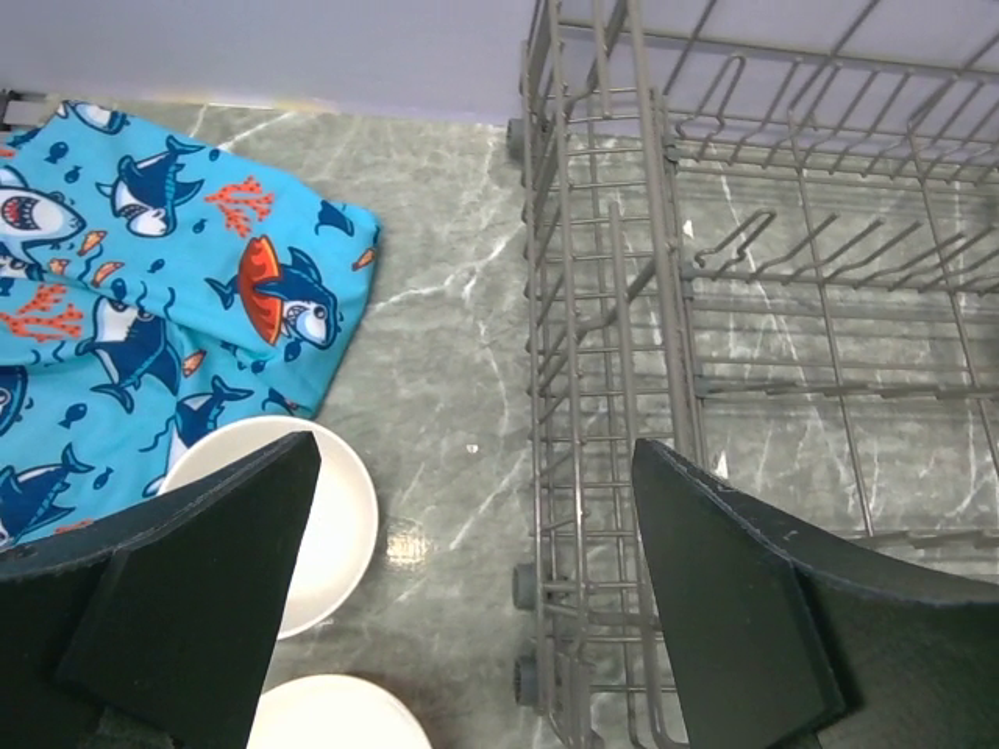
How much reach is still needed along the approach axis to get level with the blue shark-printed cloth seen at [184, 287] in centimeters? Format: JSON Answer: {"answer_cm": 19.2}
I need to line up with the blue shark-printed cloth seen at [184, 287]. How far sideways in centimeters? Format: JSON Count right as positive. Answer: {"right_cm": -18.5}
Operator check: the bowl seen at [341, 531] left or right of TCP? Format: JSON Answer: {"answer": "left"}
